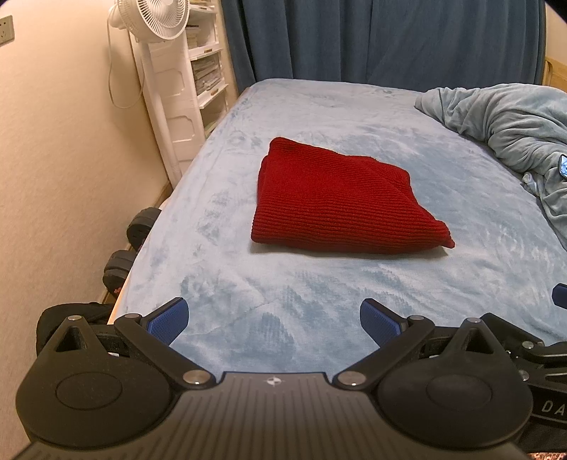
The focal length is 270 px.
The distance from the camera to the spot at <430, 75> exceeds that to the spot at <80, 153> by 41 centimetres.
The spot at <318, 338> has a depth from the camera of 31 centimetres.
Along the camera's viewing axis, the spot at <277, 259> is 40 centimetres out.
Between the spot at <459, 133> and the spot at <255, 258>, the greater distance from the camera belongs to the spot at <459, 133>.
